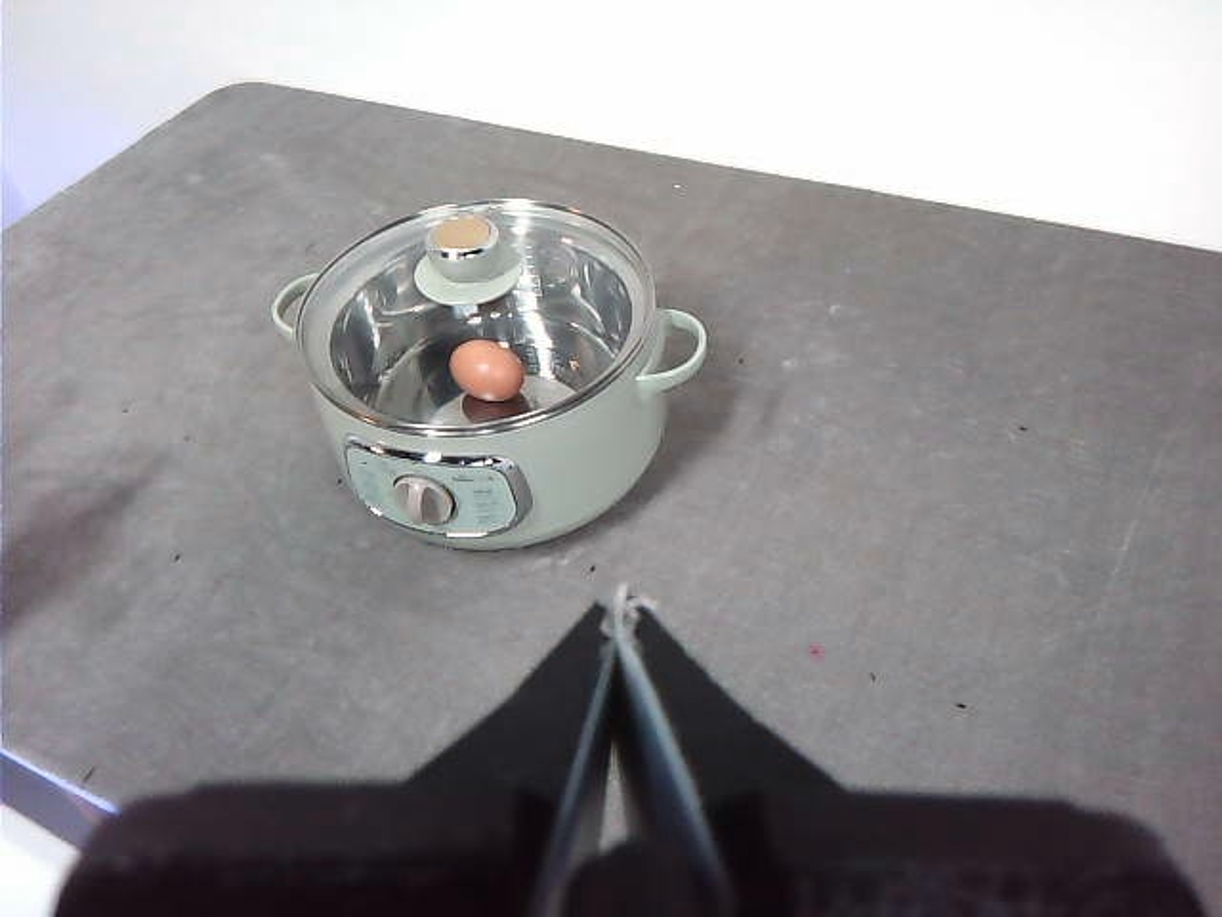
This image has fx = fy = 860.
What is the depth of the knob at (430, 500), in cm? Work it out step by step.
Physical span ≈ 3.3 cm
Opposite edges: (400, 500), (453, 500)
Span in the image = 453 - 400 = 53 px
Distance = focal length * physical span / span in the image = 860 * 3.3 / 53 = 53.5 cm
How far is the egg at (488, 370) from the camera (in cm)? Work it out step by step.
Physical span ≈ 5.2 cm
Opposite edges: (451, 370), (524, 370)
Span in the image = 524 - 451 = 73 px
Distance = focal length * physical span / span in the image = 860 * 5.2 / 73 = 61.3 cm
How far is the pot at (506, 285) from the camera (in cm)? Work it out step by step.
Physical span ≈ 22.9 cm
Opposite edges: (332, 445), (653, 298)
Span in the image = sqrt((653 - 332)^2 + (445 - 298)^2) = 353 px
Distance = focal length * physical span / span in the image = 860 * 22.9 / 353 = 55.8 cm
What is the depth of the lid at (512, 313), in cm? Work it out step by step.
Physical span ≈ 23.6 cm
Opposite edges: (296, 335), (652, 300)
Span in the image = sqrt((652 - 296)^2 + (335 - 300)^2) = 358 px
Distance = focal length * physical span / span in the image = 860 * 23.6 / 358 = 56.7 cm
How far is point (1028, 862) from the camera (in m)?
0.05
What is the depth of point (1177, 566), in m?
0.57
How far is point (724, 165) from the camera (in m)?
0.92
